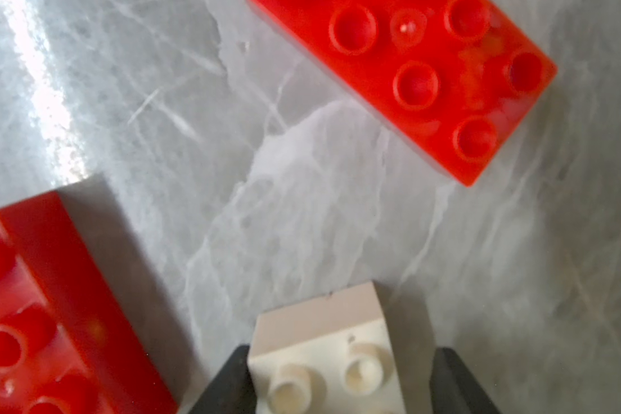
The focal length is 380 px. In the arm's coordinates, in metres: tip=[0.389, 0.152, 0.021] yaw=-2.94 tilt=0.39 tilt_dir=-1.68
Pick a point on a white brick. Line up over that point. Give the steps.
White brick: pixel (322, 400)
Where the gripper would land: (346, 368)
Error right in the image ≈ -0.007 m
Error up in the image ≈ 0.000 m
Image right, in the arm's axes = (cos(yaw), sin(yaw)) = (cos(-2.94), sin(-2.94)) = (-0.980, -0.200)
Image up, in the arm's axes = (-sin(yaw), cos(yaw)) = (0.200, -0.980)
Move = error right × image right + error up × image up = -0.007 × (-0.980, -0.200) + 0.000 × (0.200, -0.980) = (0.007, 0.001) m
New position = tip + move = (0.389, 0.152) + (0.007, 0.001) = (0.396, 0.153) m
Distance to move = √(0.007² + 0.001²) = 0.007 m
Lined up before moving (within 0.02 m)? 0.007 < 0.02, so yes
